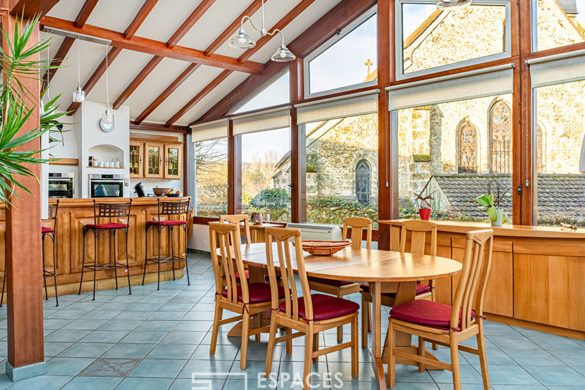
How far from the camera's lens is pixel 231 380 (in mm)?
2813

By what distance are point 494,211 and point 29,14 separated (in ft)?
13.4

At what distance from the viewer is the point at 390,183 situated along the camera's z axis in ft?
17.8

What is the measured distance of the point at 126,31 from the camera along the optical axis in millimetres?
5695

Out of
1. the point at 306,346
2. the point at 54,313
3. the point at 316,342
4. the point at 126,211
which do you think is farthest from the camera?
the point at 126,211

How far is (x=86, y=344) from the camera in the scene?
347cm

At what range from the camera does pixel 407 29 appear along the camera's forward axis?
5372mm

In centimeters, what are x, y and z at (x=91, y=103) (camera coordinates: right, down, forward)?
(-340, -154, 741)

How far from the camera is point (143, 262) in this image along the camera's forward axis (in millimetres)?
5760

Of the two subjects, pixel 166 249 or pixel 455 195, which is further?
pixel 166 249

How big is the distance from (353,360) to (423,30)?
157 inches

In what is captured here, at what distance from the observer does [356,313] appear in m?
2.86

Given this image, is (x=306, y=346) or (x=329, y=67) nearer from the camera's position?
(x=306, y=346)

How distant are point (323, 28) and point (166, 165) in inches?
162

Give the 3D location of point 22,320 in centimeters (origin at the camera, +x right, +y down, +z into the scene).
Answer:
(-176, 82, 285)

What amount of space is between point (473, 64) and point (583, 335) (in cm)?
278

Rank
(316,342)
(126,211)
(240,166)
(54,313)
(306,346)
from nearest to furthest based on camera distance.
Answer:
(306,346)
(316,342)
(54,313)
(126,211)
(240,166)

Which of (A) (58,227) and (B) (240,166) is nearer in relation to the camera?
(A) (58,227)

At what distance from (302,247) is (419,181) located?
8.09 ft

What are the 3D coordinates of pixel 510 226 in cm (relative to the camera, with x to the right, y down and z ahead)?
(201, 29, 419)

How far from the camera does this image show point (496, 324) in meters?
4.07

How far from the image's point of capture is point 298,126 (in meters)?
6.57

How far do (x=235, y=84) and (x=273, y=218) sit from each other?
95.7 inches
